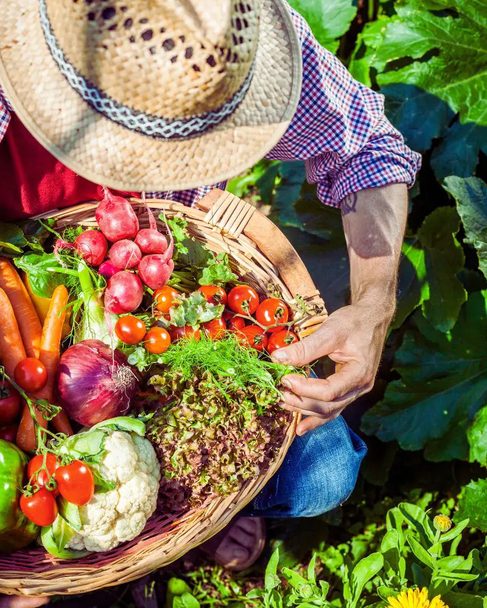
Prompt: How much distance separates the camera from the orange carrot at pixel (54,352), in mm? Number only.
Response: 915

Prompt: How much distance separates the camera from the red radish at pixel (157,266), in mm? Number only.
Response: 897

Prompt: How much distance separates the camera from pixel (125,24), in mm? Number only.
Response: 645

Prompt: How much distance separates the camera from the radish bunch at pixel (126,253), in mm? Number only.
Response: 910

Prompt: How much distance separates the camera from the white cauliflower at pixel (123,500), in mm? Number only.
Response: 851

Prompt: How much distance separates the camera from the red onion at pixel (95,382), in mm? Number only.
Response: 863

